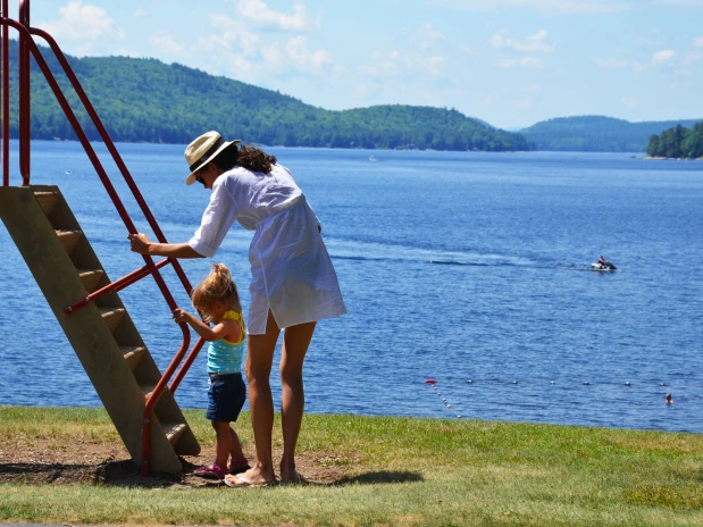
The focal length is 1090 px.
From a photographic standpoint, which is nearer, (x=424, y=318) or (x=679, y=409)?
(x=679, y=409)

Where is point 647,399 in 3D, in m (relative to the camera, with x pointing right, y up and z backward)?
(7.07, -3.24, -25.94)

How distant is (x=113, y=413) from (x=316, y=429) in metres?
2.72

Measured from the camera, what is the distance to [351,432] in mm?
10016

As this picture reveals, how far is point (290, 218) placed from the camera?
7101 millimetres

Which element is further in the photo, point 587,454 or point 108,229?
point 108,229

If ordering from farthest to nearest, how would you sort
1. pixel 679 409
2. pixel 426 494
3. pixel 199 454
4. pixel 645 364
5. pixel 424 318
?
pixel 424 318 > pixel 645 364 > pixel 679 409 > pixel 199 454 > pixel 426 494

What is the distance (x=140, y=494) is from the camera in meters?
6.82

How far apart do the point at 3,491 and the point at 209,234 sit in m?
2.06

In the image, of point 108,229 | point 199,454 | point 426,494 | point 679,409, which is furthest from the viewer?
point 108,229

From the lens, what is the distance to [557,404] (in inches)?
967

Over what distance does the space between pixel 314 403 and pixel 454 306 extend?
18.0 m

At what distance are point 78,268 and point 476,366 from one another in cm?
2163

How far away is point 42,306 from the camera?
37.6m

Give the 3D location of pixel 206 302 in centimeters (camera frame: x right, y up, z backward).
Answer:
(-102, -28, -768)

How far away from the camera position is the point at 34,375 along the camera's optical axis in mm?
25801

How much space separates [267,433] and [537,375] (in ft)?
71.0

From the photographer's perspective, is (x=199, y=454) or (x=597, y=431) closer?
(x=199, y=454)

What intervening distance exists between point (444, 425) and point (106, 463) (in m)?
3.91

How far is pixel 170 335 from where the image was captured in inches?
1258

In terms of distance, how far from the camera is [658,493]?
23.6 ft

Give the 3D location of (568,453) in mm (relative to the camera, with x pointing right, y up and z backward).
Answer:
(1803, -1582, -9050)

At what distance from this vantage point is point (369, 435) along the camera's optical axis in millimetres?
9796
